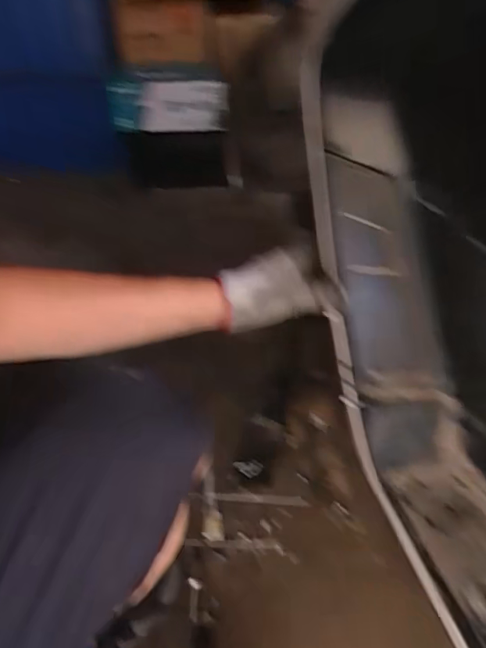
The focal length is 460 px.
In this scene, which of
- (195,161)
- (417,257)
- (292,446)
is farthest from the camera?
(195,161)

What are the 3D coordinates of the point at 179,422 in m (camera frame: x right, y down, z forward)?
(-0.048, 0.076, 0.349)

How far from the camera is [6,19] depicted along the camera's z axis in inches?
51.42

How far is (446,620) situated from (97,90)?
1535 mm

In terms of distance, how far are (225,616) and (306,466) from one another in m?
0.257

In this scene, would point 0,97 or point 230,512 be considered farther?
point 0,97

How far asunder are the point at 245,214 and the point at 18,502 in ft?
3.940

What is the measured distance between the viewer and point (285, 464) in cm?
78.5

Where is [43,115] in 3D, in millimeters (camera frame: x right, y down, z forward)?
(-663, -690, 1530)

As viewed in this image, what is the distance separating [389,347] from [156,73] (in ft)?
3.609

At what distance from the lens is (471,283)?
42.7 centimetres

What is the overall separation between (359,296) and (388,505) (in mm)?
210

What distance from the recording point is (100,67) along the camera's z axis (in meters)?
1.388

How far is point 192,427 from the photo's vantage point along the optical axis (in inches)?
13.76

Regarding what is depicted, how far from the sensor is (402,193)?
1.539 ft

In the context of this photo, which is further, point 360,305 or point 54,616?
point 360,305

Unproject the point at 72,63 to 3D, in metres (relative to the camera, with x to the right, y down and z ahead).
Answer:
(-0.507, -0.773, 1.374)

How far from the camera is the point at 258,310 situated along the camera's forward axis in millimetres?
481

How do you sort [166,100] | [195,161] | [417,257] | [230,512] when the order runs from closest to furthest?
[417,257] < [230,512] < [166,100] < [195,161]

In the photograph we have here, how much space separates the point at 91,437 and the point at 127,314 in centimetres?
12.9

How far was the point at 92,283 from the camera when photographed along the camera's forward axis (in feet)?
1.398

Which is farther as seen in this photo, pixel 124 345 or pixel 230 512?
pixel 230 512

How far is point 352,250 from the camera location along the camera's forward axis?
0.475 metres
